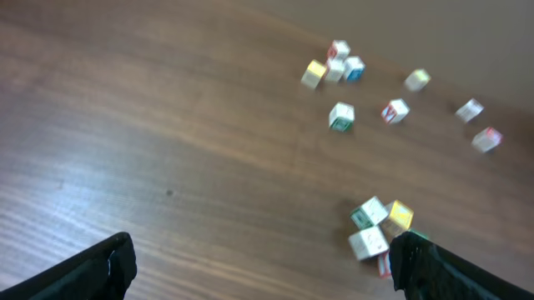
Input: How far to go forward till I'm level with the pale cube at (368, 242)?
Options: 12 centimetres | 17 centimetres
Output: 17 centimetres
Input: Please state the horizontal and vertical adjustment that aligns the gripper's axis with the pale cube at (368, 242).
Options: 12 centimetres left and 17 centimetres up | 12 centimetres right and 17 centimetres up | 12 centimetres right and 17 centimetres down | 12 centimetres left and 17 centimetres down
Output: 12 centimetres right and 17 centimetres down
